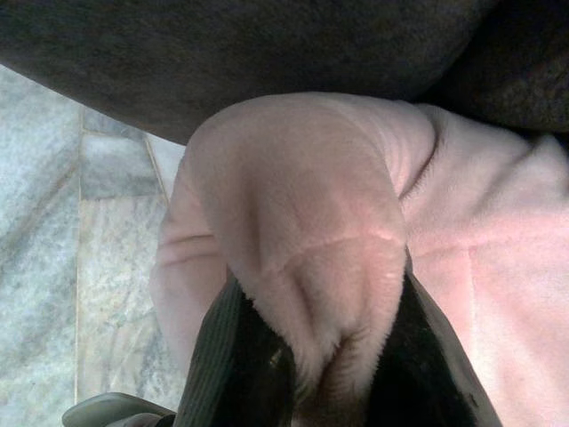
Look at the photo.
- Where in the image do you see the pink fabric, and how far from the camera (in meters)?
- [312, 258], 0.056 m
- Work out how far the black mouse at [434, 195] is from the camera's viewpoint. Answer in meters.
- not in the image
